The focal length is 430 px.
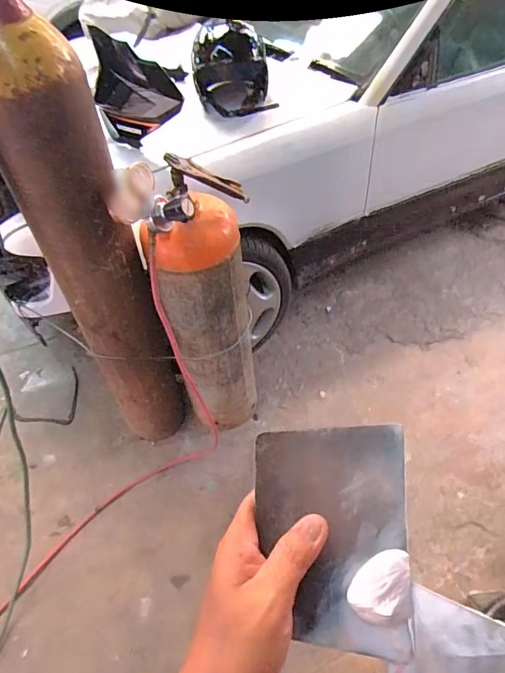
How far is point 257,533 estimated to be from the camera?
0.28m

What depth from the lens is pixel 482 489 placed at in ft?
4.65

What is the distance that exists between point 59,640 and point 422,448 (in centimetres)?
132.8

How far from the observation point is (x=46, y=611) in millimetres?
1305

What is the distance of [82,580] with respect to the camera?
1352 mm

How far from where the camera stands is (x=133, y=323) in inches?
46.40

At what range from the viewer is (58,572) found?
1.35 meters

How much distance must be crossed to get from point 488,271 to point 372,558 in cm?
223.7

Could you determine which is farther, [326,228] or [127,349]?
[326,228]

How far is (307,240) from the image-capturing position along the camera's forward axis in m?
1.70

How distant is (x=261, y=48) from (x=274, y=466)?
4.807 feet

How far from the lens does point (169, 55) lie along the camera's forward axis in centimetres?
159.0

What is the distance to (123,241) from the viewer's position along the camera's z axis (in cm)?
102.2

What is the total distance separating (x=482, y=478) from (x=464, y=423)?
248 mm

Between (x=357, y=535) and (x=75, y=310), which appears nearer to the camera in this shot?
(x=357, y=535)

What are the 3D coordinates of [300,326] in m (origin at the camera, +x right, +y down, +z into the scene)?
(0.220, -0.048, 1.957)

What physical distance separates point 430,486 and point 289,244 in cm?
99.2

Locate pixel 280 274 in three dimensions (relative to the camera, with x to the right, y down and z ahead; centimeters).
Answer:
(10.8, -23.7, 163.7)

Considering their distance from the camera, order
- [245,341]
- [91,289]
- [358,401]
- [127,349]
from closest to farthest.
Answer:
[91,289], [127,349], [245,341], [358,401]

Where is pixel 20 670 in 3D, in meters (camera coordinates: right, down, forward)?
(-0.670, 0.964, 1.240)

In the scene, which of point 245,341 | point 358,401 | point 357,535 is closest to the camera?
point 357,535

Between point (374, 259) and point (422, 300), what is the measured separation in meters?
0.33

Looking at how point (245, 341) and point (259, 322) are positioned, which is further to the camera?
point (259, 322)
